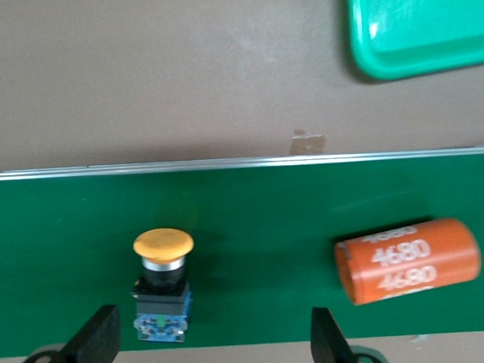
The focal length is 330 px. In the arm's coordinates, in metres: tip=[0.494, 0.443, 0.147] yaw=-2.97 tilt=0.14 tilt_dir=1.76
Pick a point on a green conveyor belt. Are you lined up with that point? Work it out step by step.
Green conveyor belt: pixel (262, 238)
Where the gripper would land: (223, 250)
Gap right in the image ≈ 0.028 m
Gap up in the image ≈ 0.008 m
Image right, in the arm's axes = (cos(yaw), sin(yaw)) = (cos(-2.97), sin(-2.97)) = (-0.985, -0.171)
Image up, in the arm's axes = (-sin(yaw), cos(yaw)) = (0.171, -0.985)
Move = gap right · image right + gap up · image up = 0.028 · (-0.985, -0.171) + 0.008 · (0.171, -0.985) = (-0.026, -0.013) m
Target = tip + move = (0.494, 0.443) + (-0.026, -0.013) = (0.468, 0.430) m
Distance to move = √((-0.026)² + (-0.013)²) = 0.029 m
Lined up (within 0.02 m)? 0.029 ≥ 0.02, so no
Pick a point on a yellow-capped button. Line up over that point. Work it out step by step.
Yellow-capped button: pixel (163, 281)
Where the gripper would land: (223, 250)
Gap right in the image ≈ -0.041 m
Gap up in the image ≈ -0.013 m
Image right, in the arm's axes = (cos(yaw), sin(yaw)) = (cos(-2.97), sin(-2.97)) = (-0.985, -0.171)
Image up, in the arm's axes = (-sin(yaw), cos(yaw)) = (0.171, -0.985)
Move = gap right · image right + gap up · image up = -0.041 · (-0.985, -0.171) + (-0.013) · (0.171, -0.985) = (0.038, 0.020) m
Target = tip + move = (0.494, 0.443) + (0.038, 0.020) = (0.532, 0.463) m
Distance to move = √(0.038² + 0.020²) = 0.043 m
Lined up already (within 0.02 m)? 0.043 ≥ 0.02, so no
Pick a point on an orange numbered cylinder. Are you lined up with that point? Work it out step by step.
Orange numbered cylinder: pixel (406, 260)
Where the gripper would land: (223, 250)
Gap right in the image ≈ 0.123 m
Gap up in the image ≈ 0.001 m
Image right, in the arm's axes = (cos(yaw), sin(yaw)) = (cos(-2.97), sin(-2.97)) = (-0.985, -0.171)
Image up, in the arm's axes = (-sin(yaw), cos(yaw)) = (0.171, -0.985)
Move = gap right · image right + gap up · image up = 0.123 · (-0.985, -0.171) + 0.001 · (0.171, -0.985) = (-0.121, -0.022) m
Target = tip + move = (0.494, 0.443) + (-0.121, -0.022) = (0.373, 0.421) m
Distance to move = √((-0.121)² + (-0.022)²) = 0.123 m
Lined up (within 0.02 m)? 0.123 ≥ 0.02, so no
